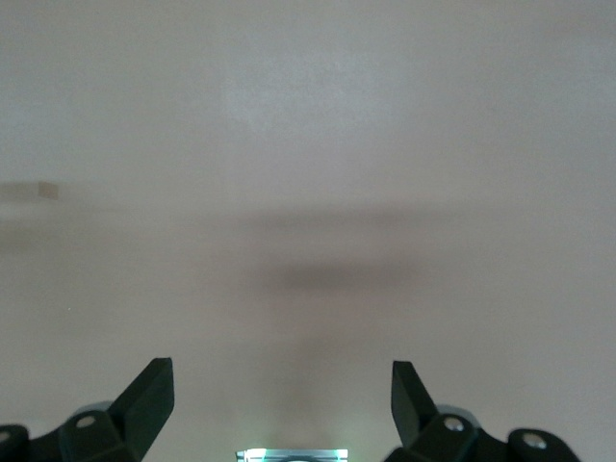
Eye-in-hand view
### Given the spot at pixel (470, 405) and the spot at pixel (83, 15), return the one farther from the camera.
the spot at pixel (470, 405)

### What is the range offset of the spot at pixel (362, 112) behind the spot at pixel (436, 427)?
0.407 meters

### Between the spot at pixel (83, 15) and the spot at pixel (436, 427), what's the distance?
0.623 meters

### What's the camera's distance to the spot at pixel (204, 252)?
0.564 meters

### Guess how far the spot at pixel (328, 439) is from the lens.
0.631 meters

### Estimate how far from the lens the spot at pixel (231, 77) is.
0.506 meters

### Measure how far the spot at pixel (470, 405) and the spot at pixel (231, 77) are from each other.
0.626 meters

